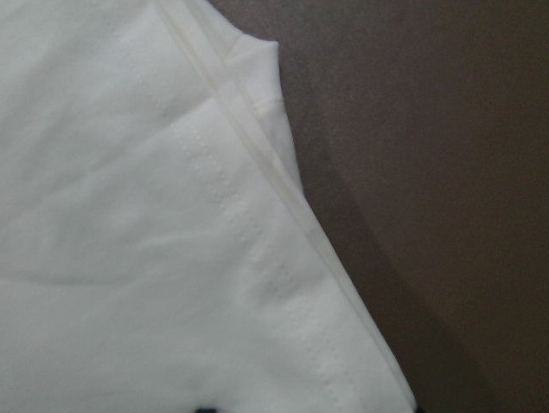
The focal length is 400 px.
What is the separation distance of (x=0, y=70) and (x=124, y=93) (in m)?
0.051

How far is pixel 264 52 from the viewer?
0.520ft

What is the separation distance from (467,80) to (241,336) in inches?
5.26

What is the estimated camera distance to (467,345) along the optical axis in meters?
0.153

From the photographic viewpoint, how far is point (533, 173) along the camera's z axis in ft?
0.516

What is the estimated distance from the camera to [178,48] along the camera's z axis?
0.514 feet

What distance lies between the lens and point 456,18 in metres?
0.160

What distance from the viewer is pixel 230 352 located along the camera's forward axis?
152 millimetres

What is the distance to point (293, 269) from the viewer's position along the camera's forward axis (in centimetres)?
15.1

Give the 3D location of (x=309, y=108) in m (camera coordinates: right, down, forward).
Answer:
(0.014, -0.038, 0.157)

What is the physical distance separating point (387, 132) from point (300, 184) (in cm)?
4.0

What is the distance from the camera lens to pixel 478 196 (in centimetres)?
15.7

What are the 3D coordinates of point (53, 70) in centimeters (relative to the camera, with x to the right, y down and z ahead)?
(-8.7, -5.3, 15.6)

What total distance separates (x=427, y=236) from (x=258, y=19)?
109mm

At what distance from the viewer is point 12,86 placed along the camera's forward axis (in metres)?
0.156

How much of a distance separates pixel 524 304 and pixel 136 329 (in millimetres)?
149

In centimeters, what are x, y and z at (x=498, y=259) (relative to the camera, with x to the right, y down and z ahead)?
(8.7, 2.1, 15.5)

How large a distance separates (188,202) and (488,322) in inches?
4.88
